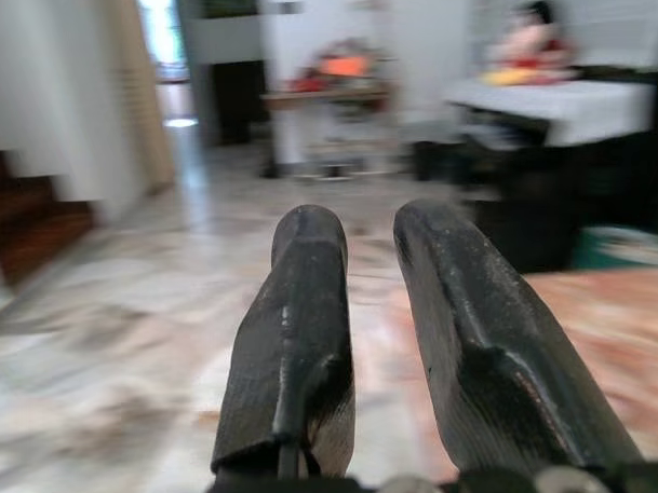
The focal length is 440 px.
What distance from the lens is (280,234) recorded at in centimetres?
10.1

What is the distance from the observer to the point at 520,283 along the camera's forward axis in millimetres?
78

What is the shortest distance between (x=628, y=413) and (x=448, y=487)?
29.2 centimetres

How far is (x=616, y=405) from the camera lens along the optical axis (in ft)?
0.958

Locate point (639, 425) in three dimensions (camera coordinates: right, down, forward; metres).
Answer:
(0.196, 0.113, 0.275)

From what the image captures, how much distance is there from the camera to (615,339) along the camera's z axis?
0.358 meters

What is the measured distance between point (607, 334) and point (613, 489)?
1.177ft

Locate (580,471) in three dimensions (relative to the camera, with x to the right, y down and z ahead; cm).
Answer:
(3.7, 3.3, 6.4)

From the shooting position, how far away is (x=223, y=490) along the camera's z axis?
0.062 metres

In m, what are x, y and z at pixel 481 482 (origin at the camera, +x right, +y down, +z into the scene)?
(0.022, 0.035, 0.064)

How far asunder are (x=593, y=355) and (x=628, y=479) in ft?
1.071

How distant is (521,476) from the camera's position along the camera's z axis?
0.065 metres

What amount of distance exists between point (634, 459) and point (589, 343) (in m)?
0.336

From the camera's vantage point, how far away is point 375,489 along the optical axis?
61 mm

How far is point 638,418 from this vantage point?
0.280 meters

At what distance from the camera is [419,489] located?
6.1cm
